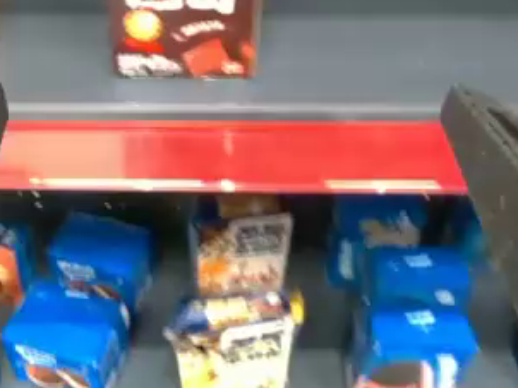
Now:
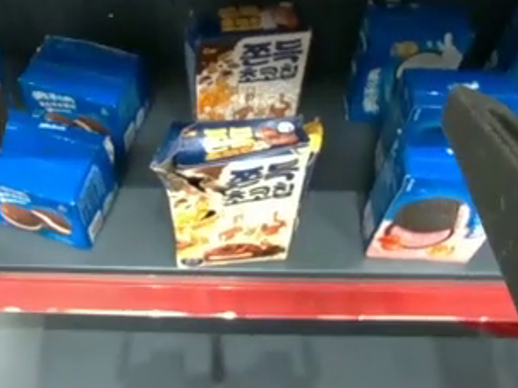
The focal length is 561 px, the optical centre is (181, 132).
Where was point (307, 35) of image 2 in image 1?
[289, 220]
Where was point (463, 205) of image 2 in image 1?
[427, 366]
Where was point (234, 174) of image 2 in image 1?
[233, 342]
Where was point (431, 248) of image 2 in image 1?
out of view
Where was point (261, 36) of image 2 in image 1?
[252, 219]
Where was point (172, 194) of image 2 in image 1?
[181, 359]
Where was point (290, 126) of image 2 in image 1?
[278, 300]
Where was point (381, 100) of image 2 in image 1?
[355, 268]
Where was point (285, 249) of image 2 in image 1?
out of view
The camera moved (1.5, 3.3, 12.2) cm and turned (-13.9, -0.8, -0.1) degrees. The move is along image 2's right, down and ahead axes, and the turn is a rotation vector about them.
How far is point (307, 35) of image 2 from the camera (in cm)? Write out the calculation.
Match in image 1: (289, 220)
Lens distortion: small
Without the rotation = (289, 220) rotated by (13.9, 0.8, 0.1) degrees = (296, 83)
Parallax in y = 83 - 35 = 48 px
Pixels from centre = 83 - 132 = -49 px
Depth = (focal length × move down - pixels from centre × move ahead) / parallax = (561 × 3.3 - (-49) × 12.2) / 48 = (1851.3 - (-597.8)) / 48 = 2449.1 / 48 = 51.0 cm
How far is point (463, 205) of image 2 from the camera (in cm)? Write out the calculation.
Match in image 1: (427, 366)
Lens distortion: small
Without the rotation = (427, 366) rotated by (13.9, 0.8, 0.1) degrees = (419, 220)
Parallax in x = 419 - 463 = -44 px
Pixels from centre = 419 - 181 = 238 px
Depth = (focal length × move right - pixels from centre × move ahead) / parallax = (561 × 1.5 - 238 × 12.2) / (-44) = (841.5 - 2903.6) / (-44) = -2062.1 / (-44) = 46.9 cm
